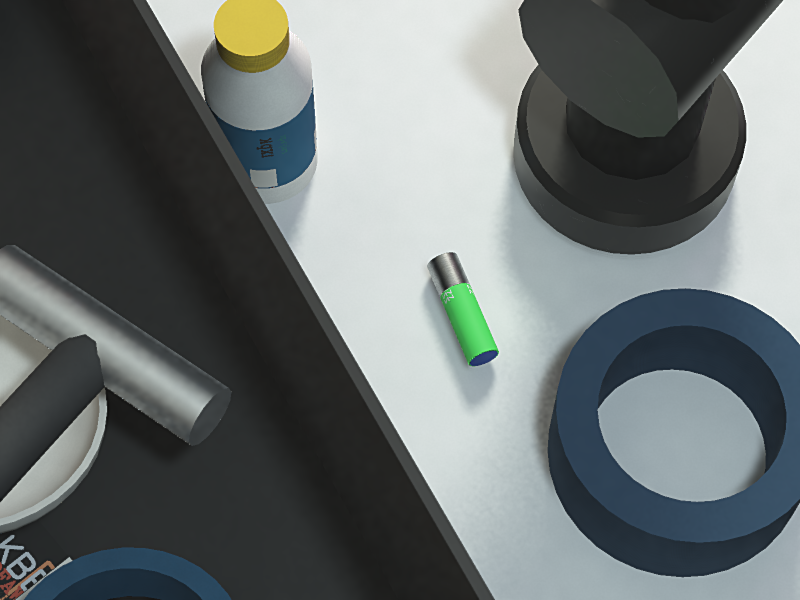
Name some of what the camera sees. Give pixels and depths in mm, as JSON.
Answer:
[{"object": "battery", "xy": [462, 309], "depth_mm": 853}]

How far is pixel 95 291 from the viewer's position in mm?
868

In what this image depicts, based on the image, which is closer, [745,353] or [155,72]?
[155,72]

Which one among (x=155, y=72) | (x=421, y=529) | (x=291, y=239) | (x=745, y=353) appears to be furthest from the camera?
(x=291, y=239)

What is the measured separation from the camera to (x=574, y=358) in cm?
80.7

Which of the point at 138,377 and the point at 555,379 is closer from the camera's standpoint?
the point at 138,377

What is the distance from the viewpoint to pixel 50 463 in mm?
820

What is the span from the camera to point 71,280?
2.855 ft

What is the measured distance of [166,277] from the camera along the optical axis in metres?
0.871

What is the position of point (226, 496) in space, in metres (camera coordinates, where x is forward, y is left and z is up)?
(0.830, 0.073, -0.082)

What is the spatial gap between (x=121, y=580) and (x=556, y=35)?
0.904 feet

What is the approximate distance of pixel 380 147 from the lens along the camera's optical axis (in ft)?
2.958

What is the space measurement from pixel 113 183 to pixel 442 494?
20.6cm

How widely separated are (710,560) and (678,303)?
4.16 inches

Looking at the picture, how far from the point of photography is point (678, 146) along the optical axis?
0.840m

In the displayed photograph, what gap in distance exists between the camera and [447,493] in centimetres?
83.4

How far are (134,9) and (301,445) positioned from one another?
205 millimetres

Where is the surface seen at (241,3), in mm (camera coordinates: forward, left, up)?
(799, 64, 120)
